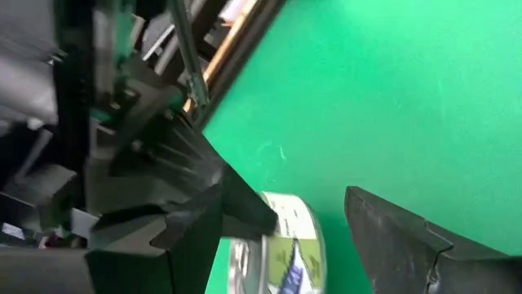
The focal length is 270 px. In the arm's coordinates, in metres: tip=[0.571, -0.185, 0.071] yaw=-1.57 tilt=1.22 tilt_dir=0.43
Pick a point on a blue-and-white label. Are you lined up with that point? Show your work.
Blue-and-white label: at (280, 253)
Where the gripper would land, going straight down: (380, 236)
Error right in the picture ≈ -0.017 m
Error up in the picture ≈ -0.017 m
Picture right, in the arm's axes = (cos(yaw), sin(yaw)) = (cos(-1.57), sin(-1.57)) = (0.001, -1.000)
Picture up, in the arm's axes = (-sin(yaw), cos(yaw)) = (1.000, 0.001)
Move = error right × picture right + error up × picture up = -0.017 × (0.001, -1.000) + (-0.017) × (1.000, 0.001) = (-0.017, 0.017) m
Target = tip + move = (0.571, -0.185) + (-0.017, 0.017) = (0.554, -0.168) m
Length of the move = √((-0.017)² + 0.017²) = 0.024 m
Lined up (within 0.02 m)? 0.024 ≥ 0.02, so no
